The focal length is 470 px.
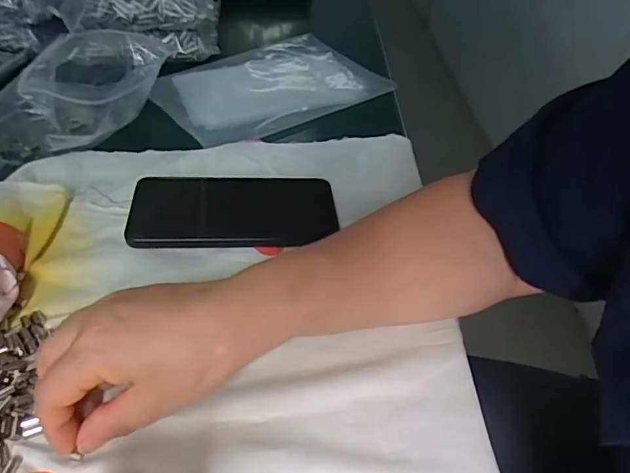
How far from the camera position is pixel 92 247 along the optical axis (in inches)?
14.14

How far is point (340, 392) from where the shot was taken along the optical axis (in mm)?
277

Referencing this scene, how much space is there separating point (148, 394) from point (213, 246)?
0.146 meters

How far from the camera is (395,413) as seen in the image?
0.886ft

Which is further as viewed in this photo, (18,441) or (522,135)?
(522,135)

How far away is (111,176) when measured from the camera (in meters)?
0.431

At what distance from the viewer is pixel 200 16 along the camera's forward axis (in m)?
0.571

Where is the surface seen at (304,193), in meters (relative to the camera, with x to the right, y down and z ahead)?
(-0.010, -0.038, 0.415)

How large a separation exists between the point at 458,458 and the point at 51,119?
0.369 metres

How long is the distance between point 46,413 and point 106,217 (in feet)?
0.633

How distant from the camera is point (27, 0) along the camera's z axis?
547 millimetres

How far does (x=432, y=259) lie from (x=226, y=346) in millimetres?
131

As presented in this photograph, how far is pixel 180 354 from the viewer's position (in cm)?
22.5

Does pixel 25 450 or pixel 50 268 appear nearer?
pixel 25 450

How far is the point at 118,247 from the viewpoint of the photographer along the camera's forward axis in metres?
0.356

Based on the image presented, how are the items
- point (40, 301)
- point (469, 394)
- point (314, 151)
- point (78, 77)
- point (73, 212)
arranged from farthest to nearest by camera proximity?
1. point (78, 77)
2. point (314, 151)
3. point (73, 212)
4. point (40, 301)
5. point (469, 394)

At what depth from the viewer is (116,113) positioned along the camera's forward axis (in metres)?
0.386

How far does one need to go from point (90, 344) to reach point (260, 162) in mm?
273

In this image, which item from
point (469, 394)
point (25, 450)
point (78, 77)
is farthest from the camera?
point (78, 77)

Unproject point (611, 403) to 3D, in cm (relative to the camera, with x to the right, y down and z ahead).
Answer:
(14.9, 8.4, 23.6)

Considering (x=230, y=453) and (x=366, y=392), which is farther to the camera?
(x=366, y=392)

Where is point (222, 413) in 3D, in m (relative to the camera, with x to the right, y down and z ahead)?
(-0.053, 0.100, 0.266)

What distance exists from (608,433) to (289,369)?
171mm
